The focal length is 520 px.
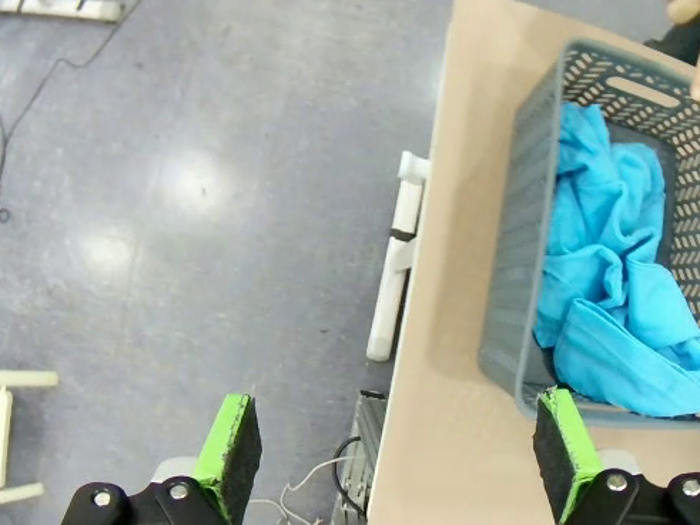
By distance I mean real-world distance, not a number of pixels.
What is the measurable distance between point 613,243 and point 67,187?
138.4 centimetres

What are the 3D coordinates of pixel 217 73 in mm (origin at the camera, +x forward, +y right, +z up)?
(1337, -373, 517)

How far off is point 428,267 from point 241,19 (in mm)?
1180

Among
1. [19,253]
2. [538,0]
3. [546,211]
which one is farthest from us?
[538,0]

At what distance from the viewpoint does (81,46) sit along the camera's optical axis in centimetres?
132.5

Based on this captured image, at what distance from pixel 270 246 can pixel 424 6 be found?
819 millimetres

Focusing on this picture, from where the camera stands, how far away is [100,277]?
1.30 m

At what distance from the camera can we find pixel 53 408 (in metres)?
1.27

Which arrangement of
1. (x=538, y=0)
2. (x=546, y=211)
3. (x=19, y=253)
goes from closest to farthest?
(x=546, y=211) < (x=19, y=253) < (x=538, y=0)

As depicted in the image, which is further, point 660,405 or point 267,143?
point 267,143

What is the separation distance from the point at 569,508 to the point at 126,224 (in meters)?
1.38

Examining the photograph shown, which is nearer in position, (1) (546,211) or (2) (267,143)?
(1) (546,211)

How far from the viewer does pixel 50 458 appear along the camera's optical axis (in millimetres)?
1268

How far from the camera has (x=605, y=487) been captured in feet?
0.30

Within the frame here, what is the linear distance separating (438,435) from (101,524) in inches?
16.79

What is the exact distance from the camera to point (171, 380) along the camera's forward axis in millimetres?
1296

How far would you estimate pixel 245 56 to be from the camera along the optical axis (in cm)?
134.2

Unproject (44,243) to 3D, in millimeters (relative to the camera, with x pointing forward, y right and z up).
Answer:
(1296, -869, 44)

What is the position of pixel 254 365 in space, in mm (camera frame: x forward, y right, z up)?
(1307, -248, -267)

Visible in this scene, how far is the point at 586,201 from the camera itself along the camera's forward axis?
1.320 ft

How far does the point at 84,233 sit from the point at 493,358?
1235 mm

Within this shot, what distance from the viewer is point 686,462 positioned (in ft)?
1.59

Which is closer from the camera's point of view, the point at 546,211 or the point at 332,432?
the point at 546,211
